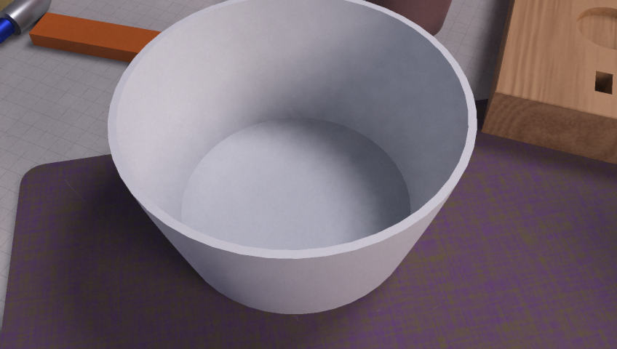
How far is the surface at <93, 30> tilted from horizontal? 0 deg
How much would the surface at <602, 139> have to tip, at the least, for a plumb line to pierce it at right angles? 90 deg
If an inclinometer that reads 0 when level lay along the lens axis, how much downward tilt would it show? 52 deg
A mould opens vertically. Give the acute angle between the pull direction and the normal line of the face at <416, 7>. 83 deg
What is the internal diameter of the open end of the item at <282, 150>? 133 mm
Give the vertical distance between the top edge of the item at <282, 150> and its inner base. 67 mm
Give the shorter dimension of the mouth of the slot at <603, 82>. 8 mm
